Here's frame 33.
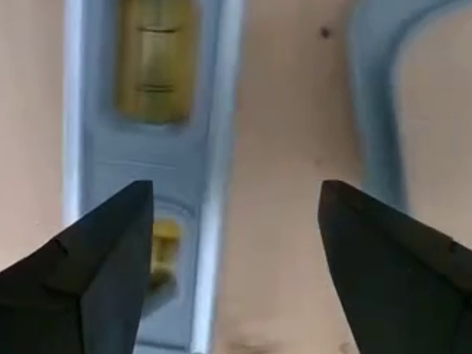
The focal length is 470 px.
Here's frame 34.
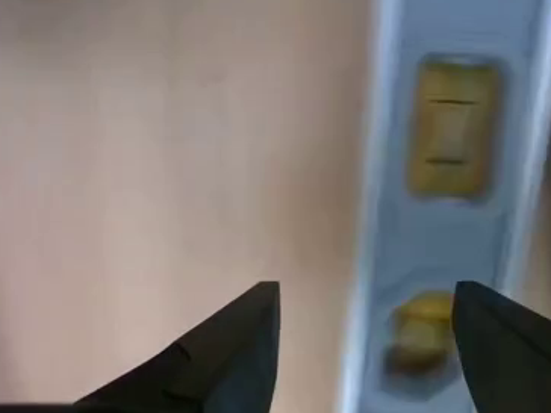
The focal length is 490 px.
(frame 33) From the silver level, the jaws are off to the right as seen in the photo.
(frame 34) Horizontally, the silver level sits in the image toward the right.
